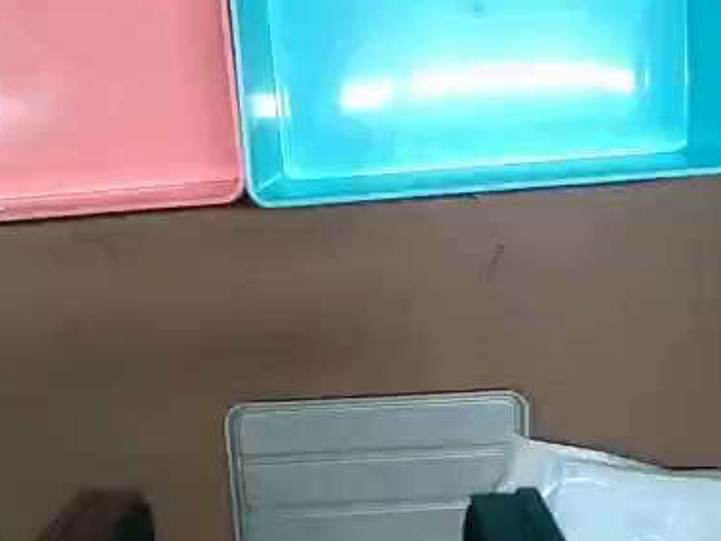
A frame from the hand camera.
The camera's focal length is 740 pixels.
(1) what's the real distance the tray seen at (373, 480) to the packet seen at (678, 526)
Solution: 0.239 metres.
(2) Camera distance of the packet seen at (678, 526)?
Solution: 0.568 metres.
(3) What distance separates the point at (720, 79) from the point at (25, 250)?
Solution: 0.514 metres.
(4) For the log: distance between the point at (217, 258) and the point at (14, 42)?
Solution: 0.215 metres.
